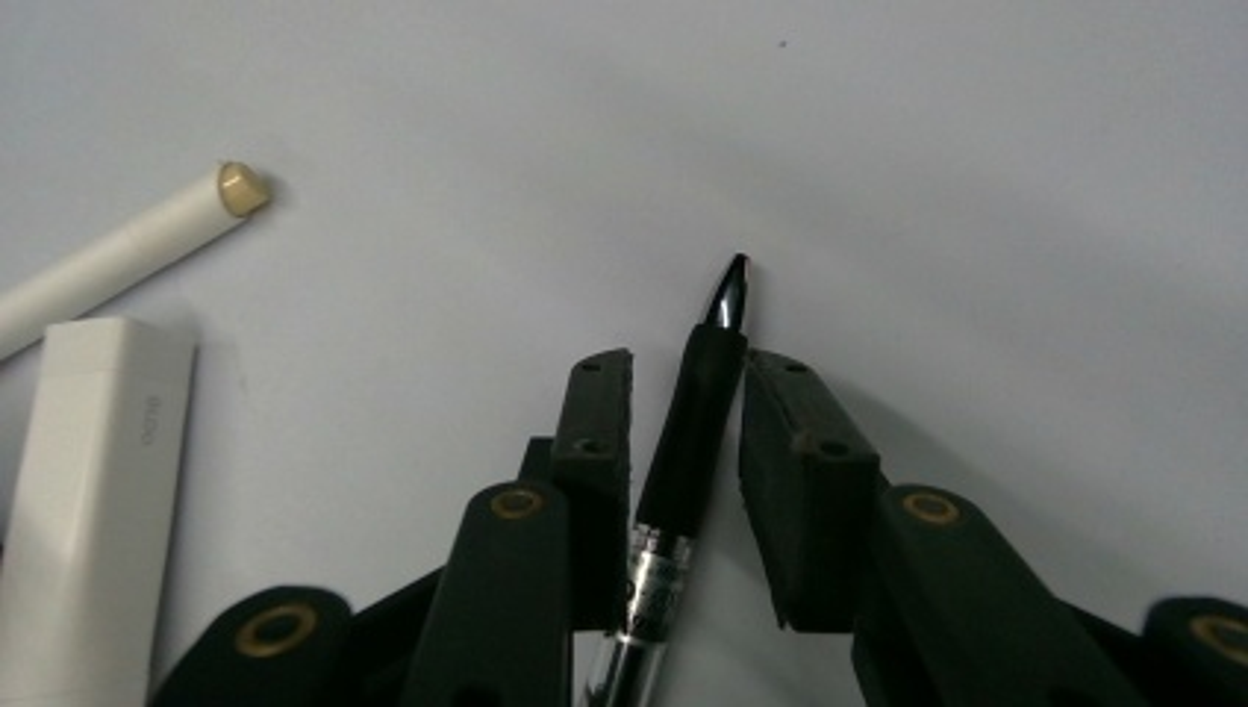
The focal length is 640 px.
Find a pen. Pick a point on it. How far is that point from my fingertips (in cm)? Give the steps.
Where the fingertips would meet: pixel (673, 390), depth ≈ 11.2 cm
Pen: pixel (663, 522), depth ≈ 11.3 cm
Ahead = object depth - fingertip depth = 11.3 - 11.2 = 0.1 cm
Right of the fingertips ≈ -0.2 cm
Down from the fingertips ≈ 2.3 cm
Distance = sqrt(ahead^2 + right^2 + down^2) = sqrt(0.1^2 + (-0.2)^2 + 2.3^2) = 2.3 cm
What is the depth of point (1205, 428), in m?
0.11
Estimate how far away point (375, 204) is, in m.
0.15
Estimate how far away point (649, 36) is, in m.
0.15
